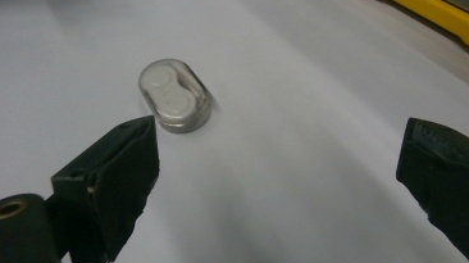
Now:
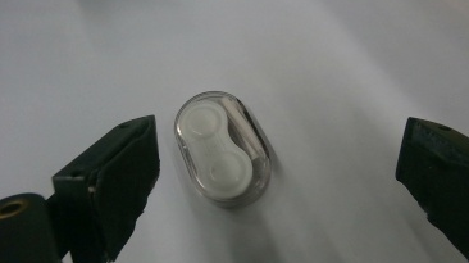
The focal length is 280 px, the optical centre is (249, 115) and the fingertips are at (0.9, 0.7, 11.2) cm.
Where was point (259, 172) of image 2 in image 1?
[201, 103]
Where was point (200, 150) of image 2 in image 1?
[158, 94]
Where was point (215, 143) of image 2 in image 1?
[169, 88]
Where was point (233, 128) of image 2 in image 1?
[181, 80]
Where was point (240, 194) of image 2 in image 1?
[187, 118]
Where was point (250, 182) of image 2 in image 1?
[195, 110]
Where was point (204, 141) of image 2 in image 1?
[161, 88]
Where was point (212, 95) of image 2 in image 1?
[165, 61]
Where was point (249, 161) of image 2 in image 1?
[193, 97]
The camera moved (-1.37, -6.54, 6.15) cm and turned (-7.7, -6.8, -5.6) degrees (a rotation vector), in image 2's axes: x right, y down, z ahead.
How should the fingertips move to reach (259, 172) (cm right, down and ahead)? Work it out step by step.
Match in image 1: (201, 103)
Lens distortion: small
Corrected for the turn = (201, 103) rotated by (7.7, 6.8, 5.6) degrees = (237, 62)
Shift in y = 62 - 172 = -110 px
Pixels from centre = 62 - 115 = -53 px
Depth = (focal length * move down - pixels from centre * move ahead) / shift = (280 * (-6.54) - (-53) * 6.15) / (-110) = (-1831.2 - (-325.95)) / (-110) = -1505.25 / (-110) = 13.7 cm
Right of the camera = (x - centre x) * depth / focal length = (259 - 249) * 13.7 / 280 = 0.5 cm
Down from the camera = (y - centre y) * depth / focal length = (172 - 115) * 13.7 / 280 = 2.8 cm
From the fingertips = (right, down, depth) - fingertips = (0.5, 2.8, 13.7) - (0.9, 0.7, 11.2) = (-0.4, 2.1, 2.5) cm
Between the fingers? no
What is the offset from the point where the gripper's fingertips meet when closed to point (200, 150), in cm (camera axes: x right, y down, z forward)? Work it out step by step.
Match in image 1: (158, 94)
Lens distortion: small
Corrected for the turn = (158, 94) rotated by (7.7, 6.8, 5.6) degrees = (196, 50)
Shift in y = 50 - 150 = -100 px
Pixels from centre = 50 - 115 = -65 px
Depth = (focal length * move down - pixels from centre * move ahead) / shift = (280 * (-6.54) - (-65) * 6.15) / (-100) = (-1831.2 - (-399.75)) / (-100) = -1431.45 / (-100) = 14.3 cm
Right of the camera = (x - centre x) * depth / focal length = (200 - 249) * 14.3 / 280 = -2.5 cm
Down from the camera = (y - centre y) * depth / focal length = (150 - 115) * 14.3 / 280 = 1.8 cm
From the fingertips = (right, down, depth) - fingertips = (-2.5, 1.8, 14.3) - (0.9, 0.7, 11.2) = (-3.4, 1.1, 3.1) cm
Between the fingers? no
